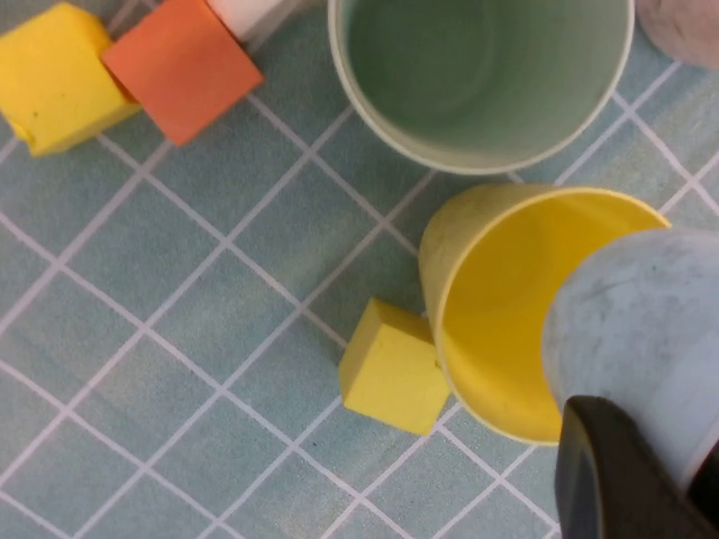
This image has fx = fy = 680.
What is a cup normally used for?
A cup is normally used for holding drinks.

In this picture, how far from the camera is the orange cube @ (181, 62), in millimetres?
212 mm.

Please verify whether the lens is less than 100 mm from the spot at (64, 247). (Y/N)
N.

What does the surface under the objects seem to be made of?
It seems to be made of fabric, like a tablecloth.

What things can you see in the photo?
There are cups, some coloured blocks and a rounded pale grey object on a cloth with a grid of light lines, with part of a dark gripper at the edge.

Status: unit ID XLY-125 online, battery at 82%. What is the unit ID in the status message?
XLY-125

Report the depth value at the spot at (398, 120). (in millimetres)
254 mm.

